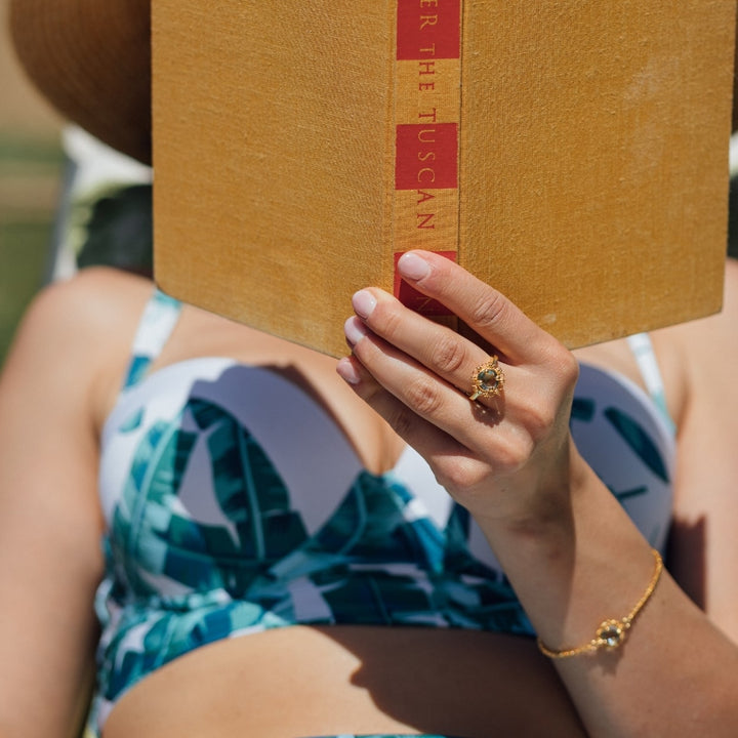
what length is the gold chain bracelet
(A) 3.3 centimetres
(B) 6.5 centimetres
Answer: B
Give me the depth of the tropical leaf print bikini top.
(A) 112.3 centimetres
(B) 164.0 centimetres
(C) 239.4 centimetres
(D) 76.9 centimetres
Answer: D
